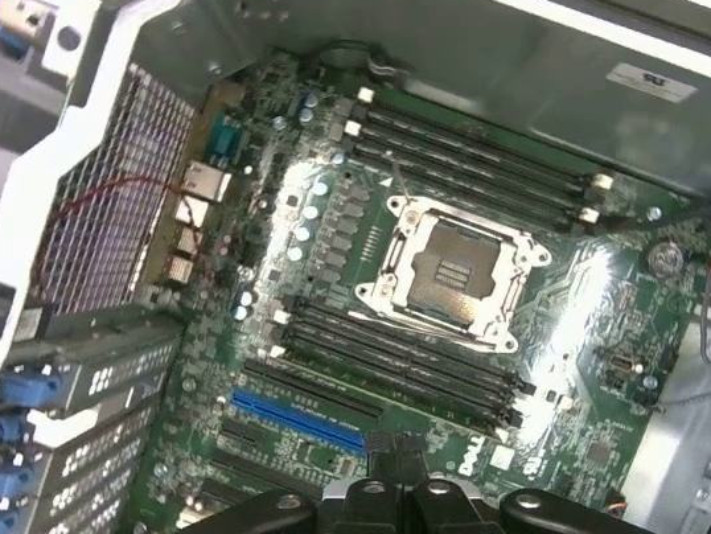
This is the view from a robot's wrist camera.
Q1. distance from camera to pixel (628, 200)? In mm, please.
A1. 305 mm.

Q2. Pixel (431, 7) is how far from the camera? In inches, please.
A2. 7.8 in.

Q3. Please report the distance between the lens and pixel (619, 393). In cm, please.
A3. 30.5 cm.

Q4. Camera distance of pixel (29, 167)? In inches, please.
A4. 6.9 in.

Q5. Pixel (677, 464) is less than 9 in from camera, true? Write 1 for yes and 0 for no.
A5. 0

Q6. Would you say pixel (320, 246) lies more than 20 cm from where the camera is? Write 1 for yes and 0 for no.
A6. 1

